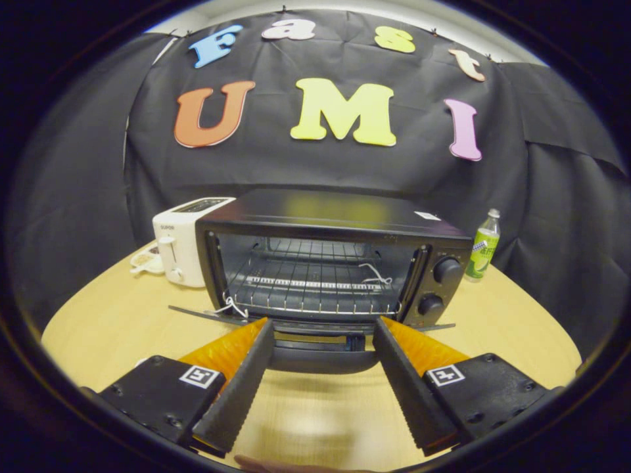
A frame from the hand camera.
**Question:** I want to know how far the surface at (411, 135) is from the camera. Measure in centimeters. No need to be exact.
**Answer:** 61 centimeters

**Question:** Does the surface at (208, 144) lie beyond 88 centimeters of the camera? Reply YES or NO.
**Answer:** NO

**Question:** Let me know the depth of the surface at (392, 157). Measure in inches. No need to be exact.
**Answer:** 25 inches

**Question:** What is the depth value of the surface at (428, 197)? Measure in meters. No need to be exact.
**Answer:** 0.66 meters

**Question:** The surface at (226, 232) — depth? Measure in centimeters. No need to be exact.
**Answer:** 22 centimeters

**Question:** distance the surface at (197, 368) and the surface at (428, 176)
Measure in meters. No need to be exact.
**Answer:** 0.78 meters

